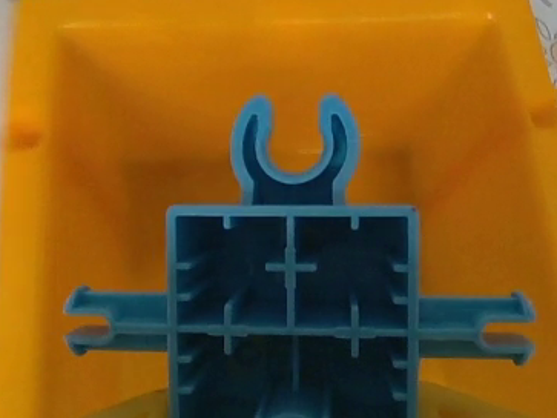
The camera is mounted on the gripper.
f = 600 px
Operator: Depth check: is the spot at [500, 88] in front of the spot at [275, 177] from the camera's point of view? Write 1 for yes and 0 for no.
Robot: 0
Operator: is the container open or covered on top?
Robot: open on top
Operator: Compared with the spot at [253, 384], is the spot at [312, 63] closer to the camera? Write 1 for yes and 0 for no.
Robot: 0
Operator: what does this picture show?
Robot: A blue plastic part with ribbed compartments and C-shaped clips, seen over an orange-yellow rectangular bin.
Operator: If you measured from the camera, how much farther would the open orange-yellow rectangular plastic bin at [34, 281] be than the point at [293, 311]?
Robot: around 1.6 inches
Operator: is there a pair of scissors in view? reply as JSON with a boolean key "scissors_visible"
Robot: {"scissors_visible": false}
